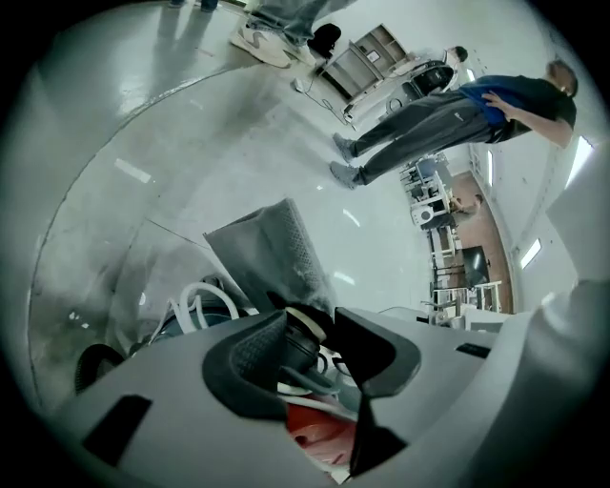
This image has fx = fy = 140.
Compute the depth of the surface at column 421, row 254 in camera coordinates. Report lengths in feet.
roughly 8.5 feet
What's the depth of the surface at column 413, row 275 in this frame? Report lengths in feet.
roughly 6.2 feet
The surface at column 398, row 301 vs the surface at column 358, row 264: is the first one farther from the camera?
yes
